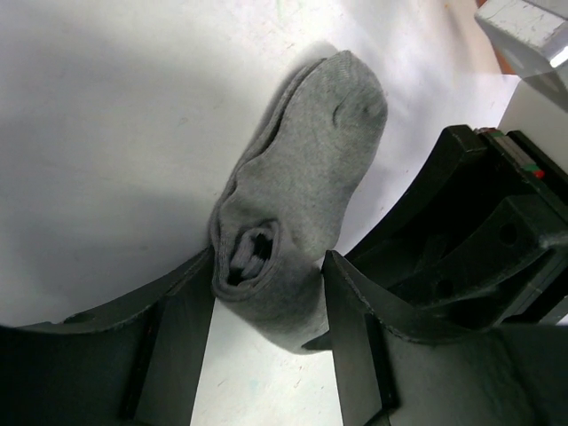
- side shift to align with the grey sock at pixel (x=279, y=212): right: 0.4 cm
- forward gripper travel left to the grey sock at pixel (x=279, y=212): 2.2 cm
